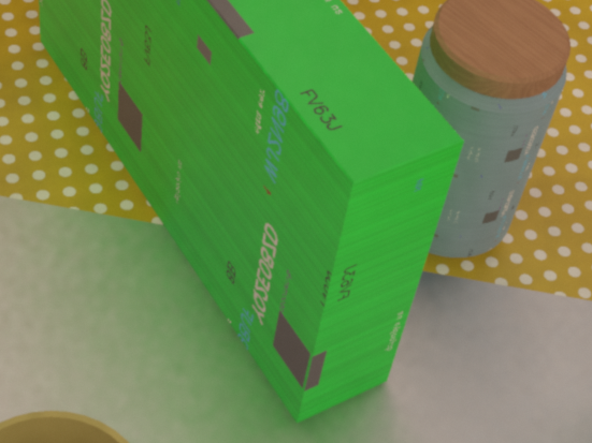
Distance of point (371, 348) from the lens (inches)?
26.1
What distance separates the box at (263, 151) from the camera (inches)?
23.7
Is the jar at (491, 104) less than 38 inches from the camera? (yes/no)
Yes.
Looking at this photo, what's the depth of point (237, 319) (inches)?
27.7
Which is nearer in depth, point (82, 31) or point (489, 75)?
point (489, 75)
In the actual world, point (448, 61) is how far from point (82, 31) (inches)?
8.8
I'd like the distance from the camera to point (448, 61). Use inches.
26.2
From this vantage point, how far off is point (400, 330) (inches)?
26.3
